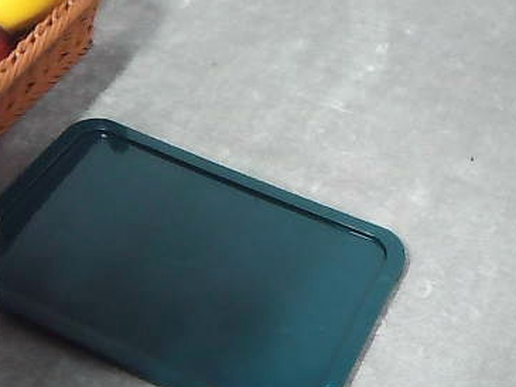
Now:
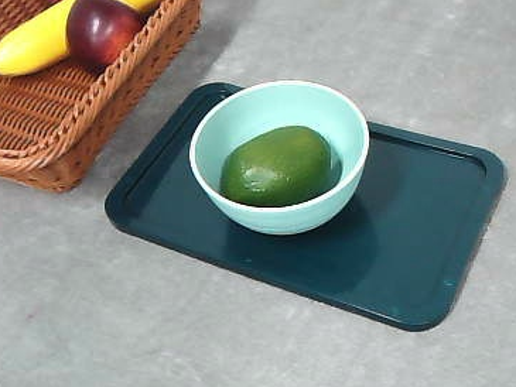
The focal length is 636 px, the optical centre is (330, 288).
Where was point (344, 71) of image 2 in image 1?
[247, 118]
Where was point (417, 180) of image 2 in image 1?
[312, 258]
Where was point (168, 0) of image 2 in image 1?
[46, 22]
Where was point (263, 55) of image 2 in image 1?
[160, 90]
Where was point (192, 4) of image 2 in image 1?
[80, 25]
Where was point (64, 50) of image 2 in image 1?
out of view
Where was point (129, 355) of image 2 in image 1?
out of view
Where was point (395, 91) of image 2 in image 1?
[300, 148]
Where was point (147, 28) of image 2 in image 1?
[16, 55]
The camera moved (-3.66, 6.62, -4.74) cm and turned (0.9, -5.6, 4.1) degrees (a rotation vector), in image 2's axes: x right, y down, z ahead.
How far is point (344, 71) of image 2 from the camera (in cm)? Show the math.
In image 1: (247, 118)
Lens distortion: small
Corrected for the turn = (247, 118) rotated by (-0.9, 5.6, -4.1) degrees = (298, 134)
Shift in y = 134 - 71 = 63 px
Pixels from centre = 134 - 288 = -154 px
Depth = (focal length * move down - pixels from centre * move ahead) / shift = (636 * 6.62 - (-154) * (-4.74)) / 63 = (4210.32 - 729.96) / 63 = 3480.36 / 63 = 55.2 cm
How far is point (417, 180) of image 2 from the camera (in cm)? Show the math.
In image 1: (312, 258)
Lens distortion: small
Corrected for the turn = (312, 258) rotated by (-0.9, 5.6, -4.1) degrees = (372, 267)
Shift in y = 267 - 180 = 87 px
Pixels from centre = 267 - 288 = -21 px
Depth = (focal length * move down - pixels from centre * move ahead) / shift = (636 * 6.62 - (-21) * (-4.74)) / 87 = (4210.32 - 99.54) / 87 = 4110.78 / 87 = 47.3 cm
